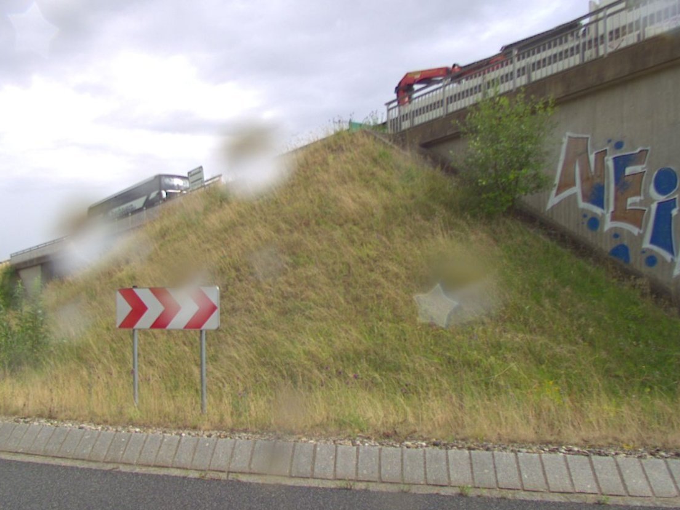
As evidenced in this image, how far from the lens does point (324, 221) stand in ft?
44.9

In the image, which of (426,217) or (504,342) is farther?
(426,217)

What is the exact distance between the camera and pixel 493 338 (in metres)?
9.89

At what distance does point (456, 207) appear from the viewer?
45.1 feet

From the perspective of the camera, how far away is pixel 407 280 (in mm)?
11392

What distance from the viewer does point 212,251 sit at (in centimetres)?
1425

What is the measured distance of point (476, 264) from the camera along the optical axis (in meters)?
11.8

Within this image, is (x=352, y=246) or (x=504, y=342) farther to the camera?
(x=352, y=246)

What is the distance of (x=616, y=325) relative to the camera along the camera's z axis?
10456 millimetres

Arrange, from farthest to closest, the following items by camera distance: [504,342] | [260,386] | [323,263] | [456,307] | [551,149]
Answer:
[551,149]
[323,263]
[456,307]
[504,342]
[260,386]

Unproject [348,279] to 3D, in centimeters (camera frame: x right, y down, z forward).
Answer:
(12, 45, 1161)

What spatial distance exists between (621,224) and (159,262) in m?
11.1

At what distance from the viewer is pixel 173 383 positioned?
921cm

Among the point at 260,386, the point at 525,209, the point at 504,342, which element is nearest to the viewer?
the point at 260,386

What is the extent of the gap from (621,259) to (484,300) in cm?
438

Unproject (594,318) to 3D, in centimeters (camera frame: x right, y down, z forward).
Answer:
(392, 100, 1046)

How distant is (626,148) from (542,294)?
460 centimetres

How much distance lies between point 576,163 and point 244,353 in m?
8.87

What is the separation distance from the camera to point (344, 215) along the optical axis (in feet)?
45.1

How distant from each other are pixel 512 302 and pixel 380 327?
2286mm

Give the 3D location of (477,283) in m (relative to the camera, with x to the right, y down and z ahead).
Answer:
(2.32, 0.51, 11.21)

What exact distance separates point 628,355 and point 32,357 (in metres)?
10.3

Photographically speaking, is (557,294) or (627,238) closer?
(557,294)
